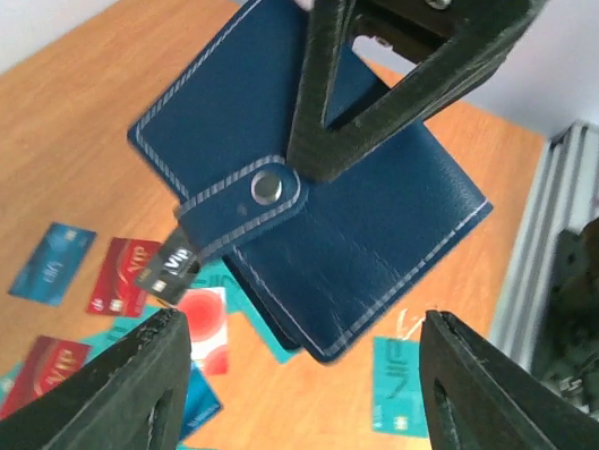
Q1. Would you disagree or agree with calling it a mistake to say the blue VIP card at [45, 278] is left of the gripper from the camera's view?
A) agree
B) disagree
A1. B

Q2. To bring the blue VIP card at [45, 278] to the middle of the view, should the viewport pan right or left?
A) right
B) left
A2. B

